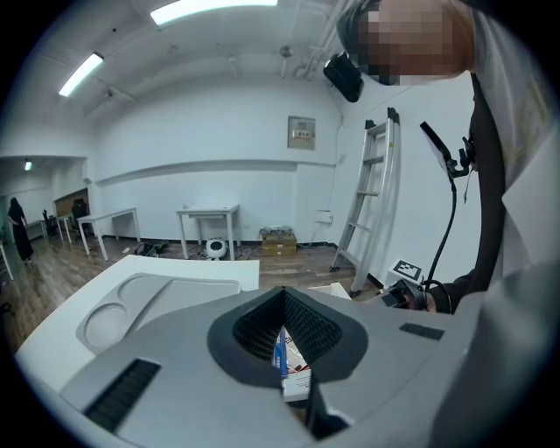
(1) Identify the one closer to the camera: the point at 284,180 or the point at 348,242.
Solution: From the camera's viewpoint, the closer of the point at 284,180 and the point at 348,242 is the point at 348,242.
(2) How much distance separates the camera from the point at 302,209?
Solution: The point at 302,209 appears at a camera distance of 2.23 m.
(3) How far away from the viewer does the point at 282,192 sit?
Solution: The distance between the lens and the point at 282,192 is 2.17 m.
(4) how far apart the point at 282,192 and the point at 302,209
Solution: distance from the point at 282,192 to the point at 302,209 is roughly 0.45 m
(5) How far from the camera would you say the point at 323,179 is?
Solution: Seen from the camera, the point at 323,179 lies at a depth of 2.13 m.
(6) Could you check if the point at 177,196 is closer to the camera than 3 m? Yes or no?
Solution: Yes
